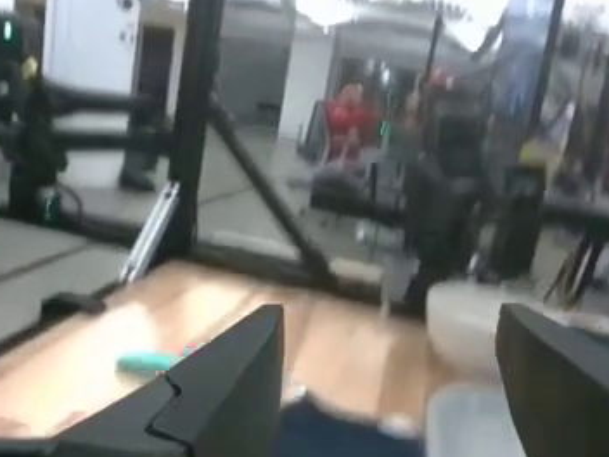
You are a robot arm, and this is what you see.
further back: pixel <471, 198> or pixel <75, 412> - Pixel <471, 198>.
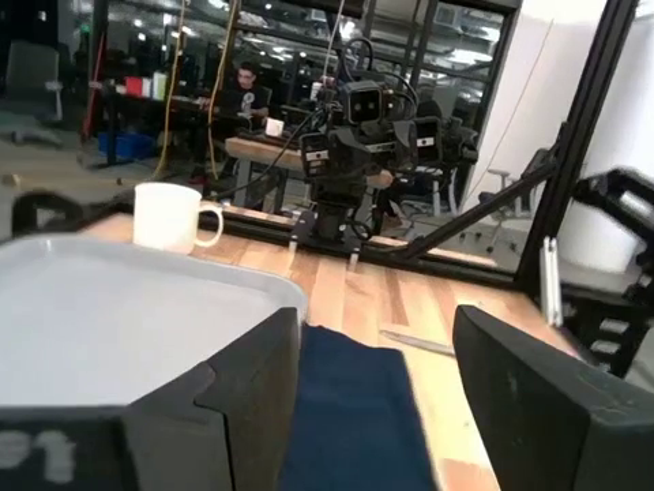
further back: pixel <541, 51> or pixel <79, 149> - Pixel <79, 149>.
